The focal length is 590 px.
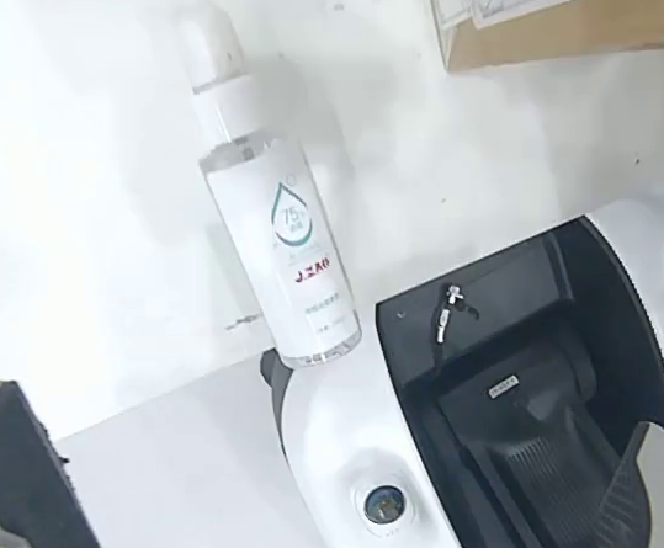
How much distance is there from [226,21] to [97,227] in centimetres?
9.7

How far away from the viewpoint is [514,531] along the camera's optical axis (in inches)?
28.41

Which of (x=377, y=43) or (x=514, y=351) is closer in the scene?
(x=377, y=43)

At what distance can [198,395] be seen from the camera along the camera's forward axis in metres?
0.940

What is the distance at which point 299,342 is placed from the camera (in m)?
0.250

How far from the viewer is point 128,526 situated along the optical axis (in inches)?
37.42

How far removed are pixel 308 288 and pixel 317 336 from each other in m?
0.021

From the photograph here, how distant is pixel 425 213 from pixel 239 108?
0.332 feet

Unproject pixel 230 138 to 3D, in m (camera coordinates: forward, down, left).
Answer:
(0.232, -0.049, 0.037)

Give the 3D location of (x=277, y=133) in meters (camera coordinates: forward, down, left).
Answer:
(0.236, -0.052, 0.020)

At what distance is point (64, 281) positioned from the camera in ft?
0.860

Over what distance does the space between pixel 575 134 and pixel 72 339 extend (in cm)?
25.3

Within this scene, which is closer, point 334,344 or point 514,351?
point 334,344

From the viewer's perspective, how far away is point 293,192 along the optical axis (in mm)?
237

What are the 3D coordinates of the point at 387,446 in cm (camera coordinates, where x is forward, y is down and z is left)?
(61.9, 18.5, -6.0)

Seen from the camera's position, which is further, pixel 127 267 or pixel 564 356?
pixel 564 356

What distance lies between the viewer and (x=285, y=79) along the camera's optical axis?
0.263 metres

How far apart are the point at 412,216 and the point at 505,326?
19.81 inches

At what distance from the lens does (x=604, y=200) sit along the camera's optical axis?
0.305 m

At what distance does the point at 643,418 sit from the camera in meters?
0.713

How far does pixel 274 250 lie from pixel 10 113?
0.381ft
